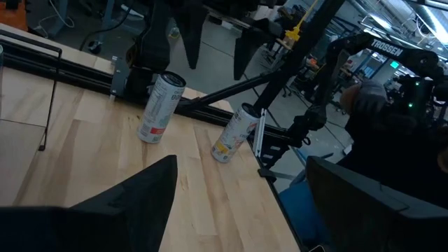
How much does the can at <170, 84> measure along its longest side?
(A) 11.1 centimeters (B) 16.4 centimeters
B
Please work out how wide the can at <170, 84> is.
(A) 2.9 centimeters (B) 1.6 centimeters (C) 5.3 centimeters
C
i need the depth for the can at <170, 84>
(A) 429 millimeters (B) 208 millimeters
A
